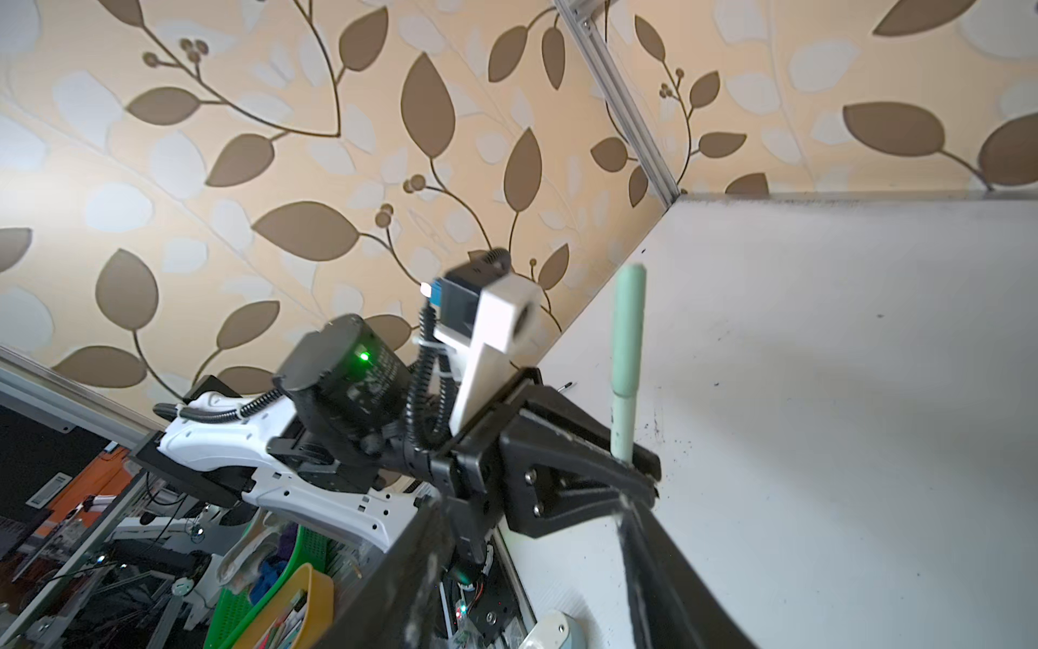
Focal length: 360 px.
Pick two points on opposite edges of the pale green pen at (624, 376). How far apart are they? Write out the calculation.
Real size ~ 9.5 cm
Edge pixels: (619, 458), (632, 264)
Size in pixels = sqrt((632 - 619)**2 + (458 - 264)**2) = 194 px
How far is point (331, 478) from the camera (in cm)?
26.8
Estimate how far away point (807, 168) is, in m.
0.594
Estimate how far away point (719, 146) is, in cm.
69.8
